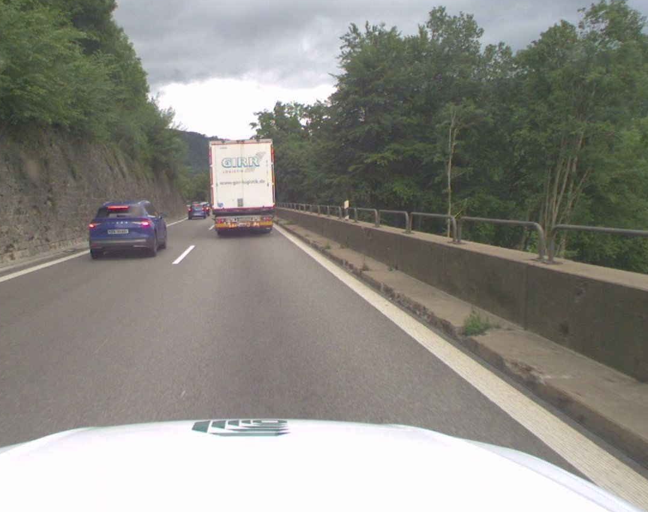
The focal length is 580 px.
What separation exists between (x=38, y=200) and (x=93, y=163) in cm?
989

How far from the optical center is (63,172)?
71.2 feet

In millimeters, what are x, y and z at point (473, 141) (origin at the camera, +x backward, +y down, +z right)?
(-54858, -10430, 13180)

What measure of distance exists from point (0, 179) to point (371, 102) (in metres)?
42.1

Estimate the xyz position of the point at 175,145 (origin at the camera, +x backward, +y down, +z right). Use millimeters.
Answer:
(-50321, -9798, -13490)

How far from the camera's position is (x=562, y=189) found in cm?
4908

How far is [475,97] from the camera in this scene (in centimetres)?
5716

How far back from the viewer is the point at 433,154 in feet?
174

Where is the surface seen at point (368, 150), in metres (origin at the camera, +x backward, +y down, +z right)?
(-61.96, -11.06, 4.32)

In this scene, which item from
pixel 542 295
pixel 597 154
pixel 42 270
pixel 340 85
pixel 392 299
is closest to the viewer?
pixel 542 295

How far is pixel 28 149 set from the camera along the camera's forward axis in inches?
731

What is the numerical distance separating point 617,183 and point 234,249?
3864 centimetres

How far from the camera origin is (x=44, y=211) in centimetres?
1841

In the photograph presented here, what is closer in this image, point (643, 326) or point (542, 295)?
point (643, 326)

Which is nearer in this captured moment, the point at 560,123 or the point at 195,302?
the point at 195,302

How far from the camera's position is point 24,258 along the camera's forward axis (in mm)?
15553

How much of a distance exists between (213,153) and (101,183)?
364 inches

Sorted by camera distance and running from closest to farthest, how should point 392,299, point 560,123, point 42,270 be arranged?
point 392,299
point 42,270
point 560,123

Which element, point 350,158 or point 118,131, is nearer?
point 118,131

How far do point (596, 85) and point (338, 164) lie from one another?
908 inches

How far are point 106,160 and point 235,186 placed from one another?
12221 mm

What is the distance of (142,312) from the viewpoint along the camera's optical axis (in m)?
7.95

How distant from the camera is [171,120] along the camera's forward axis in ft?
161
